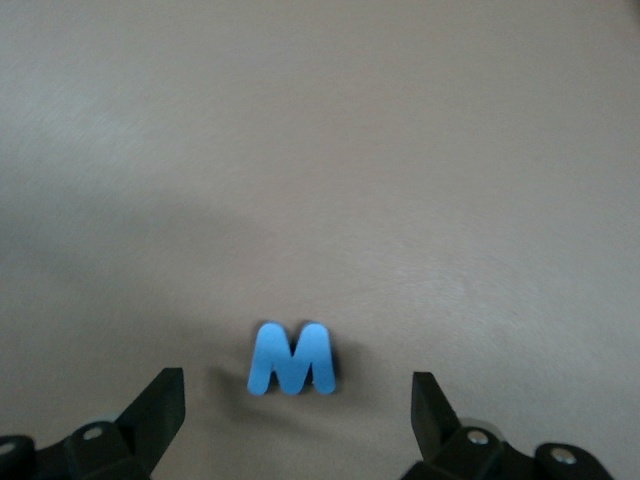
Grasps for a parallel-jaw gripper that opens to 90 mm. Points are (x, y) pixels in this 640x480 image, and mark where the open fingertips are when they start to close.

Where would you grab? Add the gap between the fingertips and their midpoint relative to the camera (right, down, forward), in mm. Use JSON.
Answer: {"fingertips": [[225, 357], [356, 355]], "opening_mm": 59, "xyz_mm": [-14, 50, 174]}

